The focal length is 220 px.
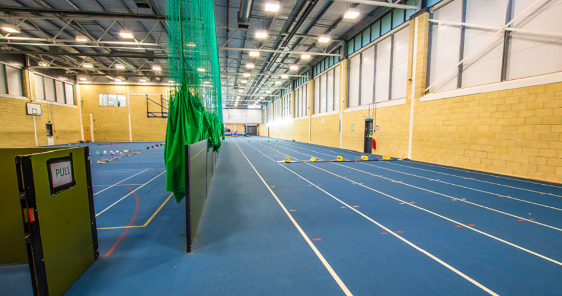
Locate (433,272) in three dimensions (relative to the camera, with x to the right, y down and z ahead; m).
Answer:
(1.62, 1.32, 2.34)

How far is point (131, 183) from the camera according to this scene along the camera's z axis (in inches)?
244

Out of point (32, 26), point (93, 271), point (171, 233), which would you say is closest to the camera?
point (93, 271)

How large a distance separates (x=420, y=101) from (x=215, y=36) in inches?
366

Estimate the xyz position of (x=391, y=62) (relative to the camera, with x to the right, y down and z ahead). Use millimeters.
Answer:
(5665, -4411, 11352)

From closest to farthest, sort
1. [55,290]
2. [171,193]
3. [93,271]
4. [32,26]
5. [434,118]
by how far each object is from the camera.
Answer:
[55,290] → [93,271] → [171,193] → [434,118] → [32,26]

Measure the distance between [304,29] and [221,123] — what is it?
8008 millimetres

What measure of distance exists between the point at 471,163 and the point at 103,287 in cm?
1029

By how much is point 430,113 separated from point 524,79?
2.95 meters

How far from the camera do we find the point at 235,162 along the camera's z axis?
34.0ft

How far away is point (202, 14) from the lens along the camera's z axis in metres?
5.38

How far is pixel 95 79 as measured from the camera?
2338 centimetres

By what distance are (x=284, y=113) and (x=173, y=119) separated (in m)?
27.9

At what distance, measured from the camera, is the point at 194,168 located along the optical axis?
119 inches

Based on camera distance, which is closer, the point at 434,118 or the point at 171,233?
the point at 171,233

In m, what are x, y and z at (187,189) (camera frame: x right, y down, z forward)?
(-1.07, 0.47, 2.55)

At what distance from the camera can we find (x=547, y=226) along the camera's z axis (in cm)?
337

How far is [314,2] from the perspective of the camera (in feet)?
30.9

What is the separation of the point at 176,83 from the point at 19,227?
246 centimetres

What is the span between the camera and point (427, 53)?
9.44 meters

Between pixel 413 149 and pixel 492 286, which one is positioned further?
pixel 413 149

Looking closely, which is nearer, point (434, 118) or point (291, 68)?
point (434, 118)

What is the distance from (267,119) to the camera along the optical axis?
43.1 meters
